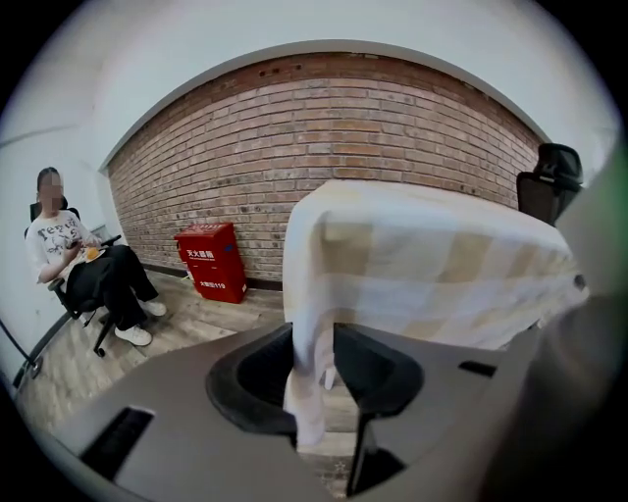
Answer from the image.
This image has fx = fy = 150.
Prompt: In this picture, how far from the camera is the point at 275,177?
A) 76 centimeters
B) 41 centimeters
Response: A

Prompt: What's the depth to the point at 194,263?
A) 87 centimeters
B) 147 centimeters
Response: A

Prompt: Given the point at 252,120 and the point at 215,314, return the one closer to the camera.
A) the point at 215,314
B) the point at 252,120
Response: B

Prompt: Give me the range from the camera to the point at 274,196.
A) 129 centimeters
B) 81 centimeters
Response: B

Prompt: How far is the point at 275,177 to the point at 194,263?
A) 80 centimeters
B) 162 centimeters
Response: A

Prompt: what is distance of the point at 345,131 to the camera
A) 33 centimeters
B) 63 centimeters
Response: B

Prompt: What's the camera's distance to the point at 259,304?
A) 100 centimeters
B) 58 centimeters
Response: A

